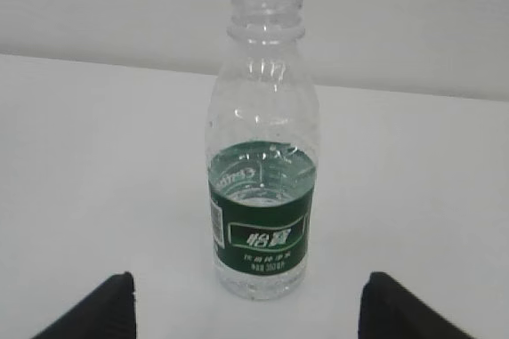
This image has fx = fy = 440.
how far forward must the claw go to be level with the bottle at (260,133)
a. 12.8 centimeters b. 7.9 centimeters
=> b. 7.9 centimeters
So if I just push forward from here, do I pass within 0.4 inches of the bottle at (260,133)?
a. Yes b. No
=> b. No
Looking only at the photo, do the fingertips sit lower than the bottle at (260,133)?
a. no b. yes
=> b. yes
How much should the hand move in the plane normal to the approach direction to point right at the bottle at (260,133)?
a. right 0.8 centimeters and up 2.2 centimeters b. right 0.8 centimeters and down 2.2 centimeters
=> a. right 0.8 centimeters and up 2.2 centimeters
